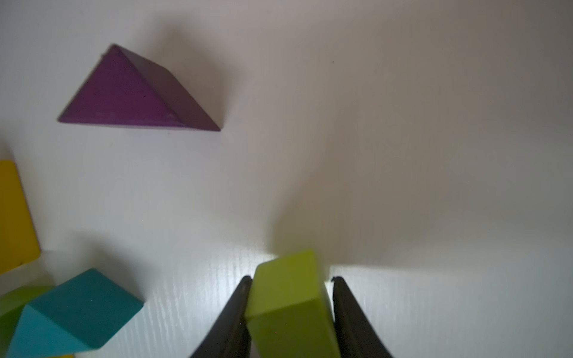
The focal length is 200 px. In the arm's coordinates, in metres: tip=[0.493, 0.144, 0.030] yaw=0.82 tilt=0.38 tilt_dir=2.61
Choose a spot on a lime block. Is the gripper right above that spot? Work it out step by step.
Lime block: pixel (288, 309)
Where the gripper would land: (291, 290)
Gap right in the image ≈ 0.002 m
Gap up in the image ≈ 0.010 m (measured parallel to the ground, though from here the point appears below the landing spot)
Image right, in the arm's axes = (cos(yaw), sin(yaw)) = (cos(0.82), sin(0.82)) = (0.682, 0.731)
Image up, in the arm's axes = (-sin(yaw), cos(yaw)) = (-0.731, 0.682)
Move = gap right × image right + gap up × image up = 0.002 × (0.682, 0.731) + 0.010 × (-0.731, 0.682) = (-0.006, 0.008) m
New position = tip + move = (0.493, 0.144) + (-0.006, 0.008) = (0.487, 0.152) m
Length of the move = √((-0.006)² + 0.008²) = 0.010 m
Lined up (within 0.02 m)? 0.010 < 0.02, so yes
